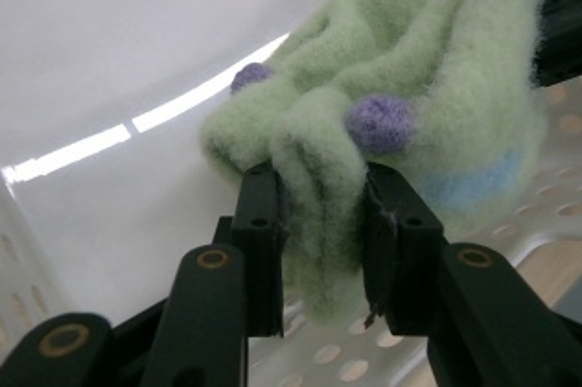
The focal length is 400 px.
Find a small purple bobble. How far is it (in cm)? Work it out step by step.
Pixel: (380, 117)
Edge pixels: (347, 124), (413, 124)
Size in pixels = 413 - 347 = 66 px
Real size ≈ 1.4 cm
Depth = focal length * real size / size in pixels = 400 * 1.4 / 66 = 8.5 cm
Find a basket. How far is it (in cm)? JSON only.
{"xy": [74, 46], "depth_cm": 13.6}
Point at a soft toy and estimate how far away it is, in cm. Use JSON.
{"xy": [391, 87], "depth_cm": 9.1}
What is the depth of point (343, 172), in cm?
8.8
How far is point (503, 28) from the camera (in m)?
0.08
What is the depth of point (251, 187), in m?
0.09
